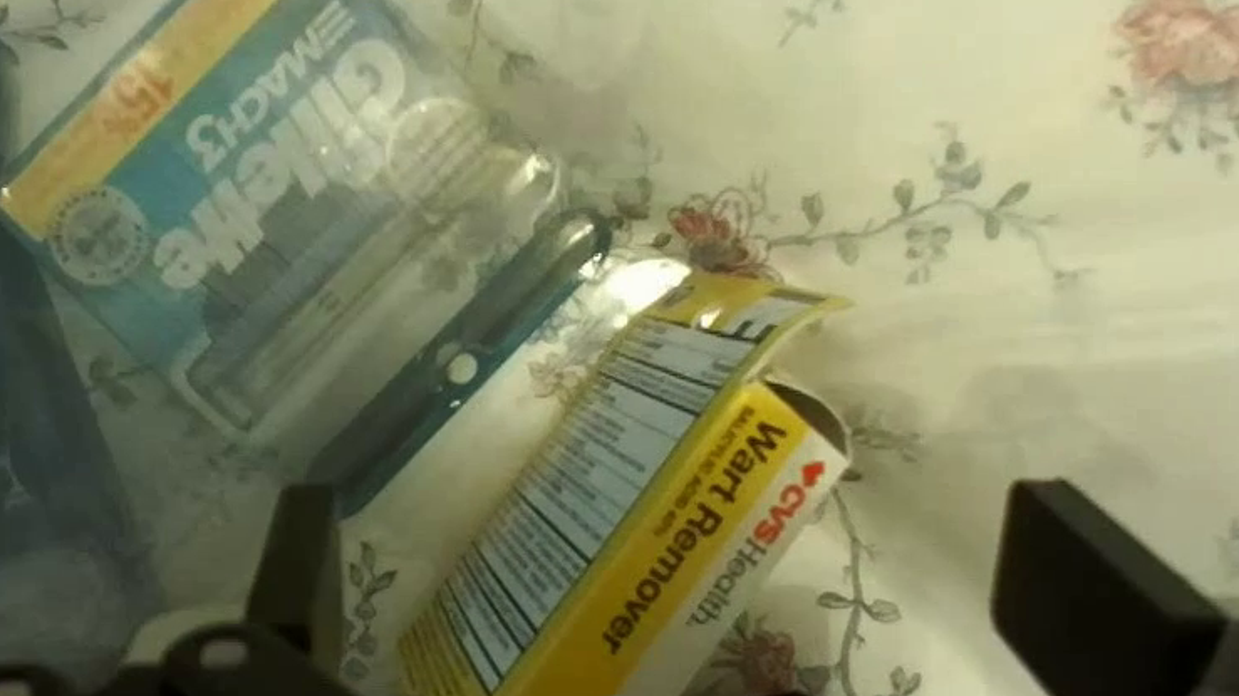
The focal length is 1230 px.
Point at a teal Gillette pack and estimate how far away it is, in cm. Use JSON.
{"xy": [279, 198], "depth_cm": 26.0}
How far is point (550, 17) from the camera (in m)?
0.29
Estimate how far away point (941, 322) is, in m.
0.29
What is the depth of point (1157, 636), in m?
0.12
